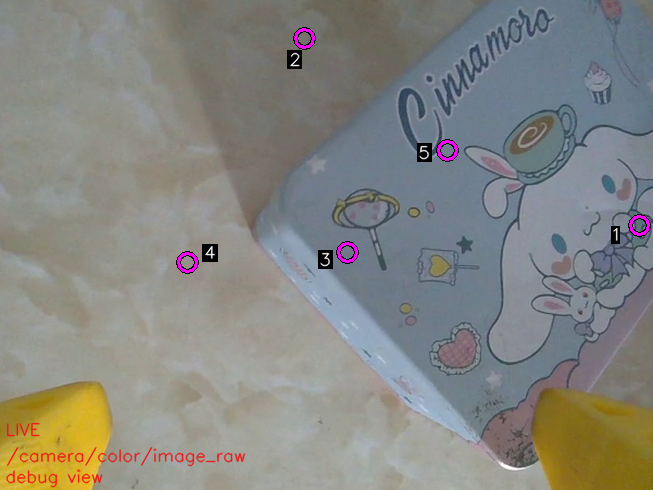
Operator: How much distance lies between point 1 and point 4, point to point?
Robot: roughly 185 millimeters
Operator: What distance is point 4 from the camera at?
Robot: Its depth is about 187 millimeters.
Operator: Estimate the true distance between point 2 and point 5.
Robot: I'd say 113 millimeters.
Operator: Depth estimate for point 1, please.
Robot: 168 millimeters.
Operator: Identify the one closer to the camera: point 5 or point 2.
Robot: Point 5 is closest.
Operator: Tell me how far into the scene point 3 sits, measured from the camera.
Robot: That's 129 millimeters.
